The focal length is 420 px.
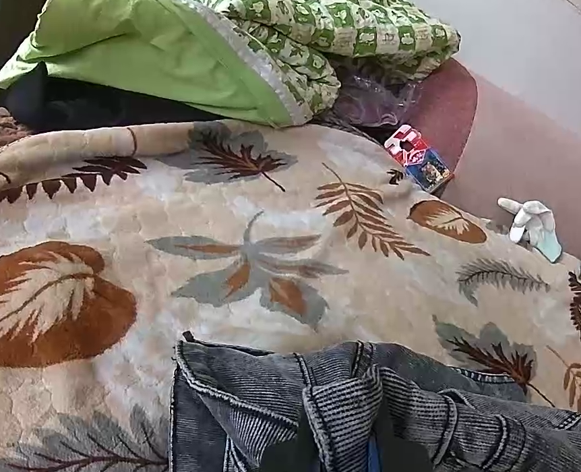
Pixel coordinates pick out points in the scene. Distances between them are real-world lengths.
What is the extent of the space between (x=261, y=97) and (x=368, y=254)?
0.24m

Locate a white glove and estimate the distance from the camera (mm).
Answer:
(532, 223), 668 mm

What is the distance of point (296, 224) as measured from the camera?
426 millimetres

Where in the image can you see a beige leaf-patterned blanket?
(84, 270)

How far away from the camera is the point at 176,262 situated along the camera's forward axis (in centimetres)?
32.8

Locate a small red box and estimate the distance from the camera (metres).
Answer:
(418, 159), 0.670 metres

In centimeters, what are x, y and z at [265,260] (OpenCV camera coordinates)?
(-2.2, 2.2, 36.8)

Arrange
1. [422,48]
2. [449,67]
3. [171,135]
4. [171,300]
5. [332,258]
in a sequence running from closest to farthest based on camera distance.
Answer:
[171,300] → [332,258] → [171,135] → [422,48] → [449,67]

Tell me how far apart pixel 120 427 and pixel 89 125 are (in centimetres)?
31.5

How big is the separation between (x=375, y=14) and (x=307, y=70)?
0.522 ft

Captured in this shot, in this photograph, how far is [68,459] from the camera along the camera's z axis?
174 millimetres

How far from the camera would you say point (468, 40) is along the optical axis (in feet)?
2.68

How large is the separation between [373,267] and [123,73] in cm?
36.4

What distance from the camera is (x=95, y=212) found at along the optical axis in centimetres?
33.6

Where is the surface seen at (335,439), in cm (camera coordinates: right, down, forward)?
(1.1, 5.1, 9.5)

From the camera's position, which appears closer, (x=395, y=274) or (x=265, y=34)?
(x=395, y=274)

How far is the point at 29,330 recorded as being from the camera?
22.1 cm

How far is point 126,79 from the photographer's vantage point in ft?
1.43

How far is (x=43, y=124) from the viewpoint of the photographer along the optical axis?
381 mm

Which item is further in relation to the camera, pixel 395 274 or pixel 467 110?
pixel 467 110
